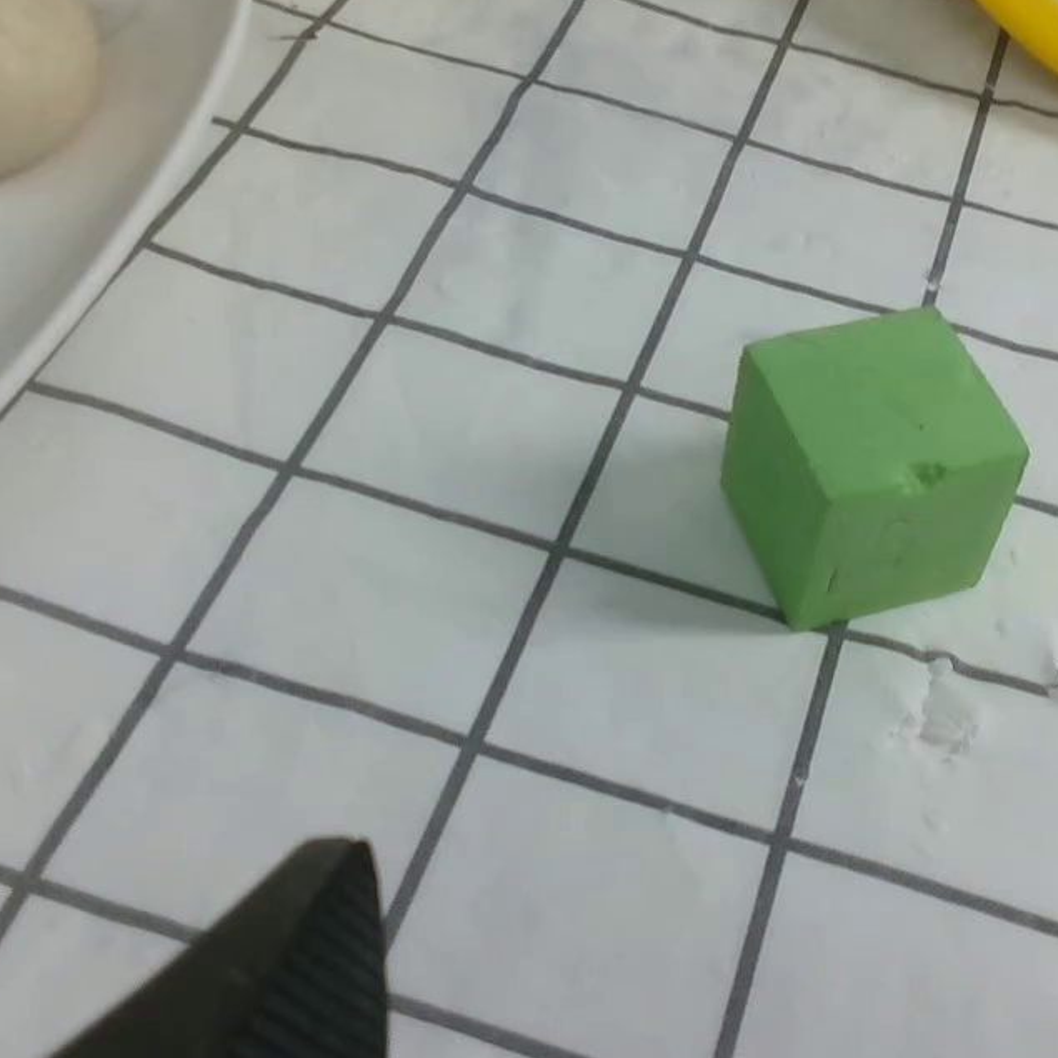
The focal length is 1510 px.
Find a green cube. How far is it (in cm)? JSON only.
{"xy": [873, 464], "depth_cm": 22.3}
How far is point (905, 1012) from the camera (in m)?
0.207
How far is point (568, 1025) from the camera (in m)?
0.201
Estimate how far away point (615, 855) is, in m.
0.217
